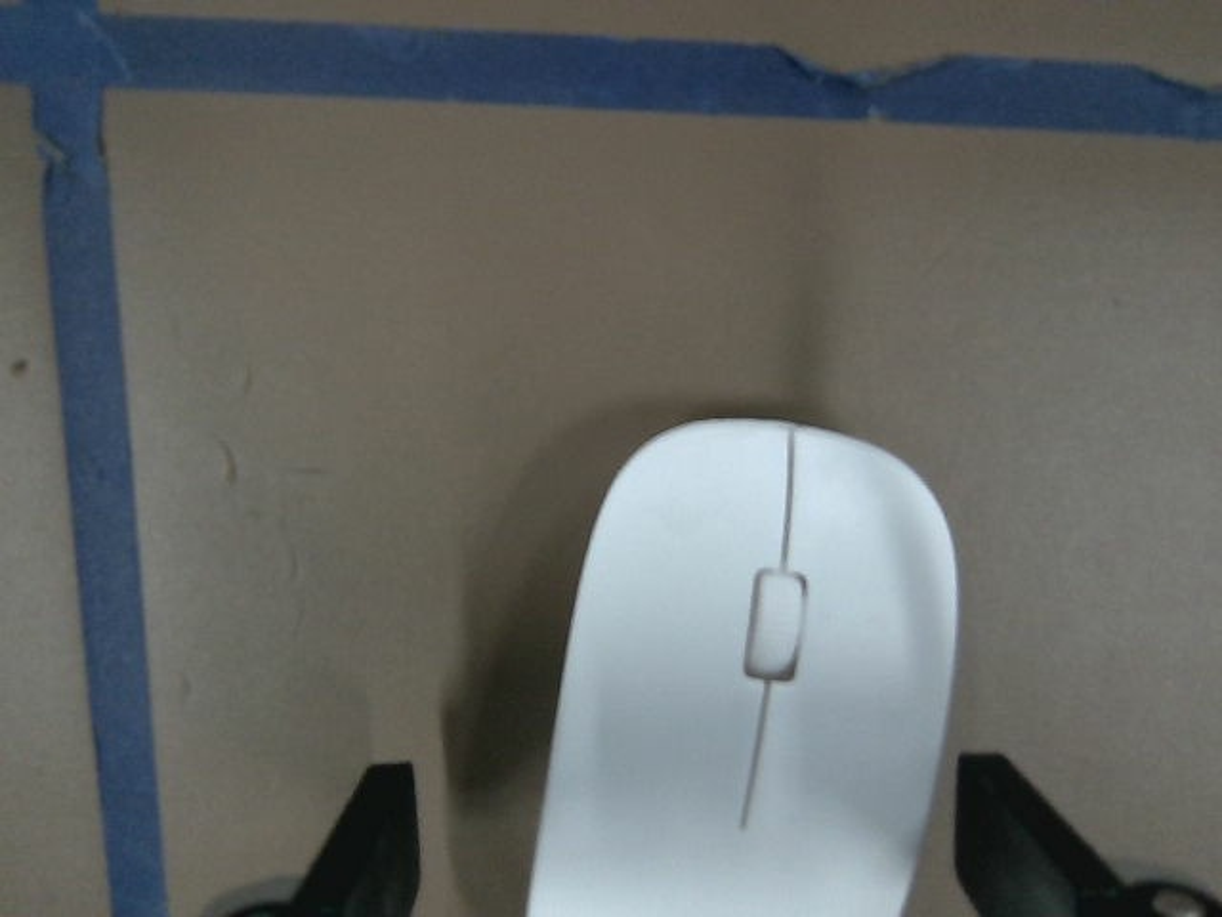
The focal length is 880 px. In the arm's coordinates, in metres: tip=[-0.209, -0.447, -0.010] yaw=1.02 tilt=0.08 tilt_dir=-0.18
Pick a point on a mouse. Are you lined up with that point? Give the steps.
Mouse: at (749, 736)
Where the gripper would land: (682, 784)
Error right in the picture: about 0.008 m
Error up in the picture: about 0.024 m
Picture right, in the arm's axes = (cos(yaw), sin(yaw)) = (cos(1.02), sin(1.02)) = (0.523, 0.852)
Picture up, in the arm's axes = (-sin(yaw), cos(yaw)) = (-0.852, 0.523)
Move = error right * picture right + error up * picture up = 0.008 * (0.523, 0.852) + 0.024 * (-0.852, 0.523) = (-0.016, 0.019) m
Goal = tip + move = (-0.209, -0.447) + (-0.016, 0.019) = (-0.225, -0.428) m
Length of the move = sqrt((-0.016)^2 + 0.019^2) = 0.025 m
Lined up (within 0.02 m)? 0.025 >= 0.02, so no
